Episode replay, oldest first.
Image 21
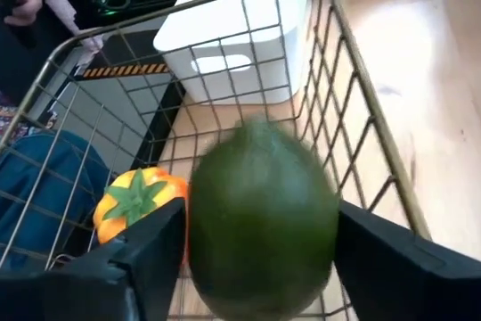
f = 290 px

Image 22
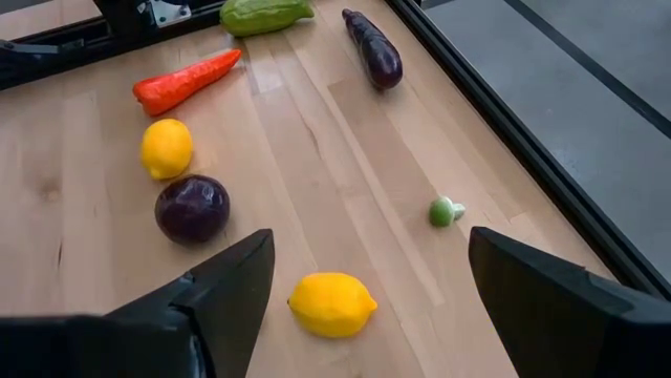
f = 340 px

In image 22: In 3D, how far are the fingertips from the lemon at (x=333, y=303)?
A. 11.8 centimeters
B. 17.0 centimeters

B

